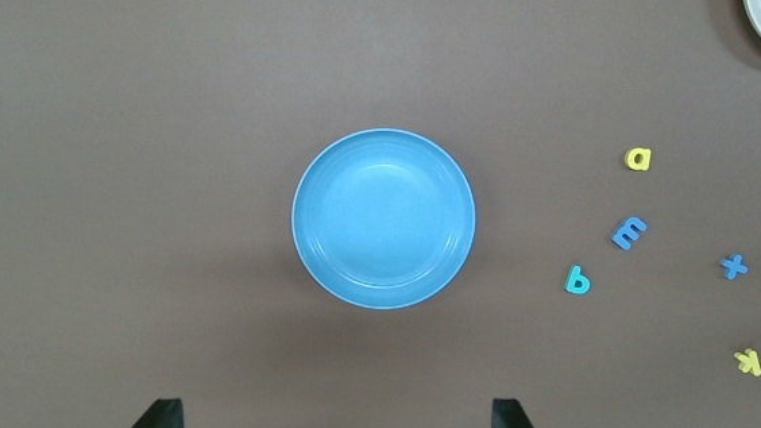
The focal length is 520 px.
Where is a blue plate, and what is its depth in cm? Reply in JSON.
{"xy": [383, 219], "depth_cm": 58.2}
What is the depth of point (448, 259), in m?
0.58
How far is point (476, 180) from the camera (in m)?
0.58
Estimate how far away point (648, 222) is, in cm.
59.3
